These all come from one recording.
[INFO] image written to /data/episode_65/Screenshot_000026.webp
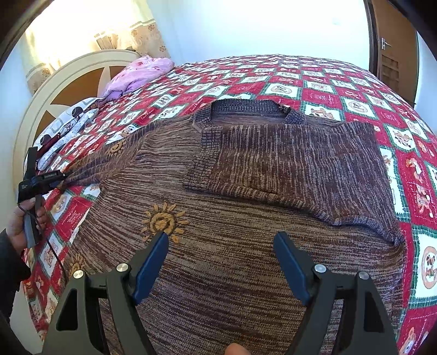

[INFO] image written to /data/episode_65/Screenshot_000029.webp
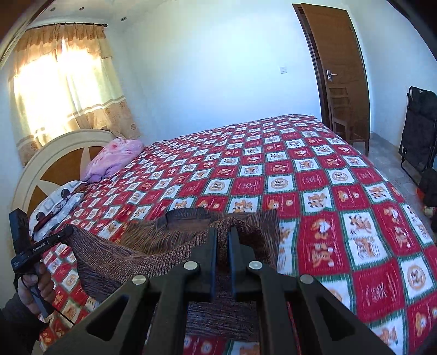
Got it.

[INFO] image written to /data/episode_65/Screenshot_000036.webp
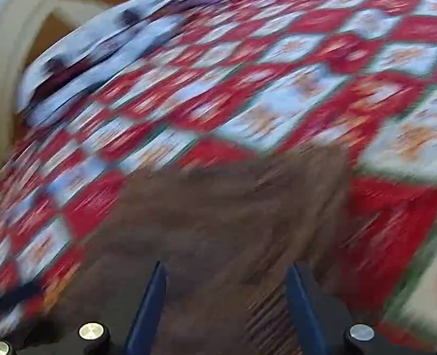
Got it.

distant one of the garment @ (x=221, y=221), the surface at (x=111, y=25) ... The surface at (x=111, y=25)
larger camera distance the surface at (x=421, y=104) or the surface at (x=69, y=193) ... The surface at (x=69, y=193)
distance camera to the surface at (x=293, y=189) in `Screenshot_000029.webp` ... 42 centimeters
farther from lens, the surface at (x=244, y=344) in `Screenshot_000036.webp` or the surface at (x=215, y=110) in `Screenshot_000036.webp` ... The surface at (x=215, y=110) in `Screenshot_000036.webp`
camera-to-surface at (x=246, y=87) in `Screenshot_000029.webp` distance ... 184 centimeters
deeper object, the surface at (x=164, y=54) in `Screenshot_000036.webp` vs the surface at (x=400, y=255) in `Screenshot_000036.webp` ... The surface at (x=164, y=54) in `Screenshot_000036.webp`
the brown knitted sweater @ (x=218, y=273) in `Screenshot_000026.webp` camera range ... 12 centimeters
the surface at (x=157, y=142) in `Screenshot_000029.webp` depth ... 161 centimeters
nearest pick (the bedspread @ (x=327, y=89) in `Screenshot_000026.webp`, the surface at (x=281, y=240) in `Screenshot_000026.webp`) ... The surface at (x=281, y=240) in `Screenshot_000026.webp`
